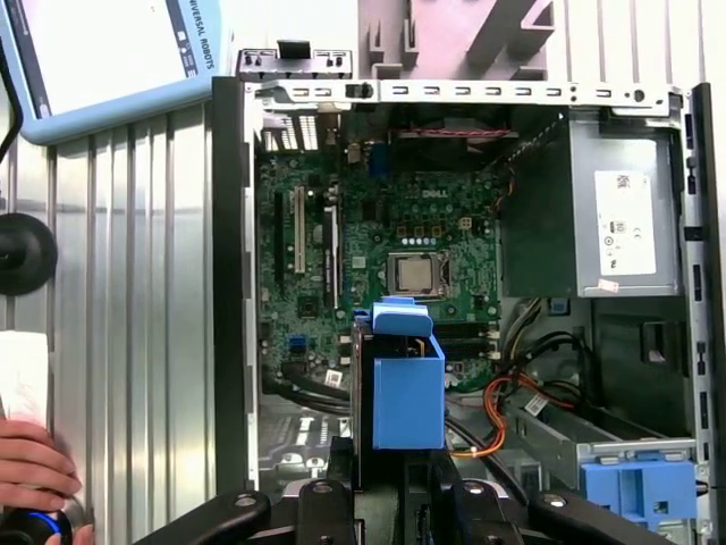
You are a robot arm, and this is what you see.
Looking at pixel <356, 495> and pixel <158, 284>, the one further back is pixel <158, 284>.
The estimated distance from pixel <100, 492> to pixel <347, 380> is 0.288 metres.
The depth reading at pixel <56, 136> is 0.439 metres.
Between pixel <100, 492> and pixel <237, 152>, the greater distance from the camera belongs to pixel <100, 492>.
